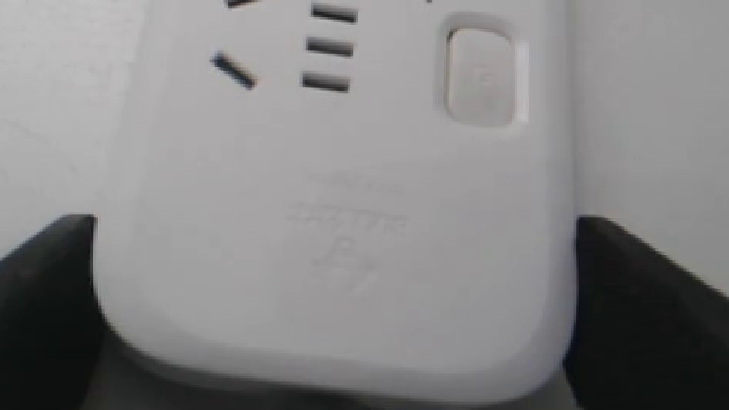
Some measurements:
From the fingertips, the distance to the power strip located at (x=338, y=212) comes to 0.030 m.
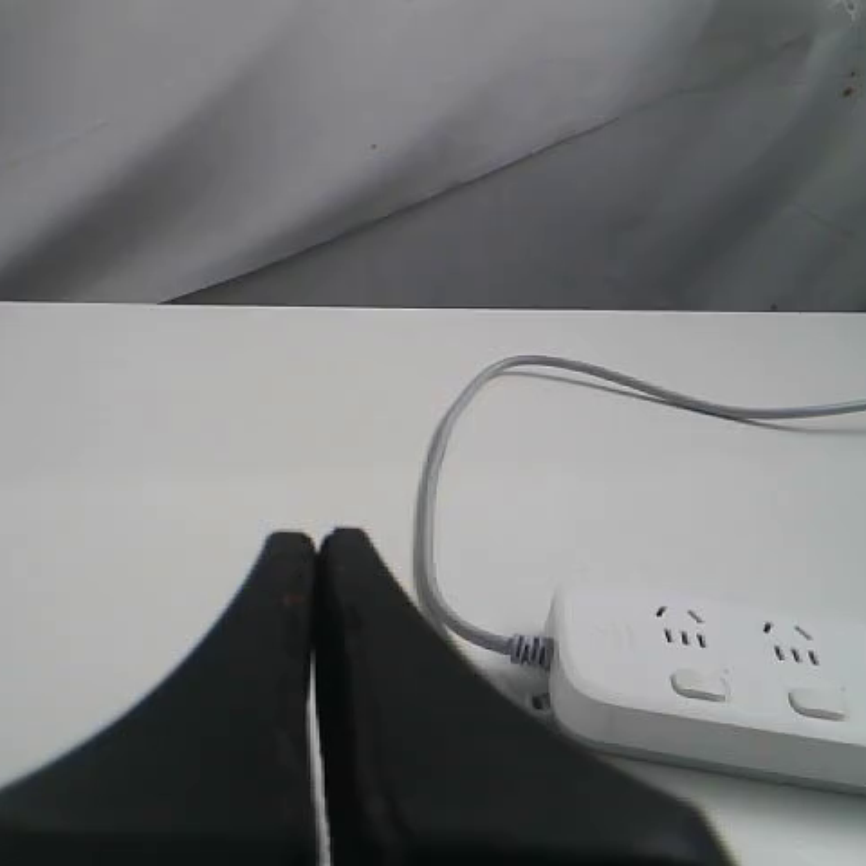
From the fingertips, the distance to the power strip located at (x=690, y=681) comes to 0.258 m.
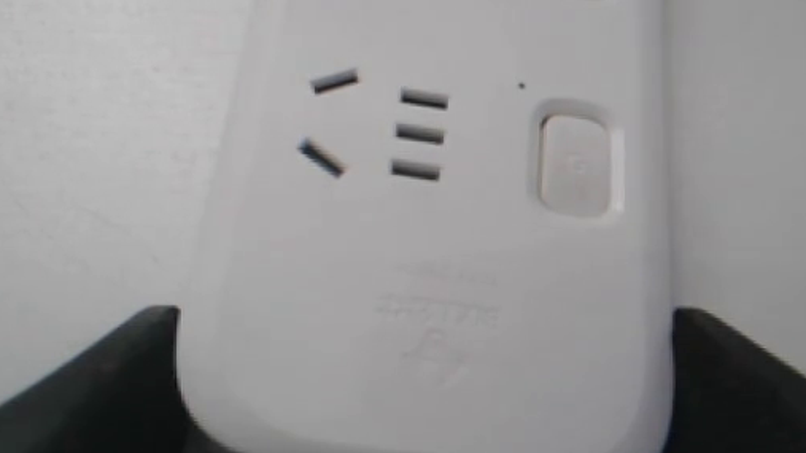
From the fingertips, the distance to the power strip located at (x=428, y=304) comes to 0.028 m.
